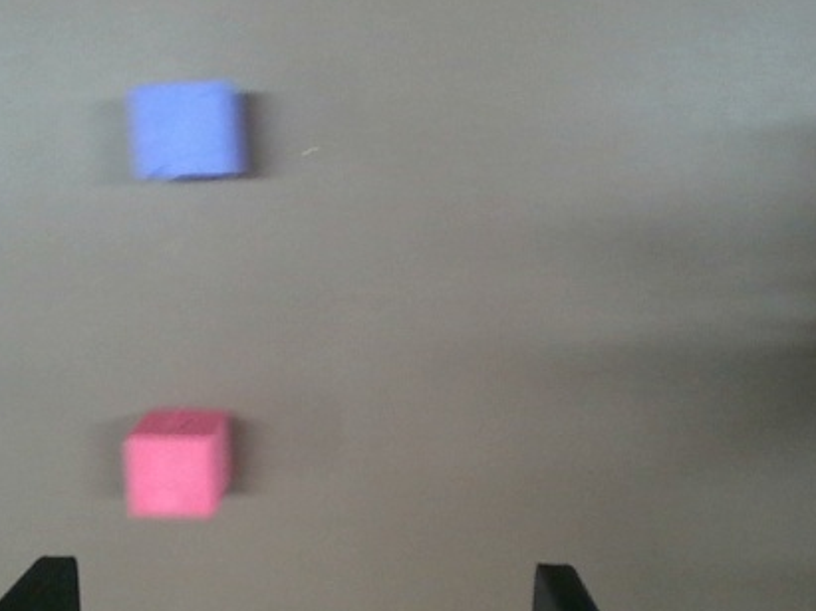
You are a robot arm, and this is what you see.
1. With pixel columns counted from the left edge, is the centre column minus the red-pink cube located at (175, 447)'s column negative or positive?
Positive.
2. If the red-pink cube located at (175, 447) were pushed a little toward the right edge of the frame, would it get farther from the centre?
No.
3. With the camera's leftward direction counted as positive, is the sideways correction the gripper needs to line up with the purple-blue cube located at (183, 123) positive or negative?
Positive.
